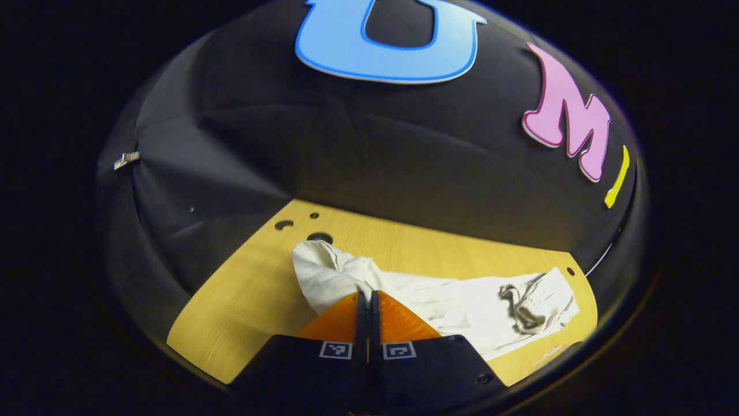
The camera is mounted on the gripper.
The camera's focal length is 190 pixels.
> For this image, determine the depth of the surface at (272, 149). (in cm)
33.8
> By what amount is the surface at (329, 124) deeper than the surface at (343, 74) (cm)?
7.8
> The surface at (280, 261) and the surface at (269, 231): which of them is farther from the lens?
surface at (269, 231)
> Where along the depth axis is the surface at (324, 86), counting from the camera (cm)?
22.7
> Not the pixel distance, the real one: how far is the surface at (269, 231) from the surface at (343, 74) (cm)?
37.0
